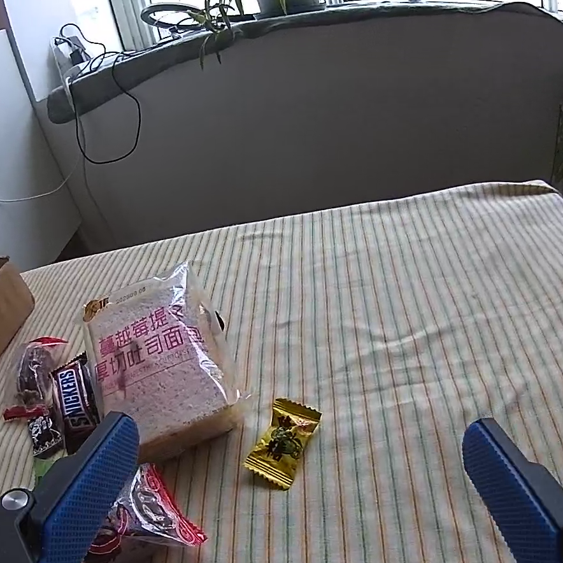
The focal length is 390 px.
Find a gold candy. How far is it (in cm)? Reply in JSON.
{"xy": [285, 443], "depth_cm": 20.3}
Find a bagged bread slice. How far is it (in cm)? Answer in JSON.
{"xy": [162, 376], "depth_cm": 20.7}
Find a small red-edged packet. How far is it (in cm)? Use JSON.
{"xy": [143, 519], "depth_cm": 16.2}
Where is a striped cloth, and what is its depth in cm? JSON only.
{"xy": [423, 319], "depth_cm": 26.3}
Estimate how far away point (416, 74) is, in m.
0.609
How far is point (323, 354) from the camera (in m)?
0.258
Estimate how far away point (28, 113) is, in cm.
61.0
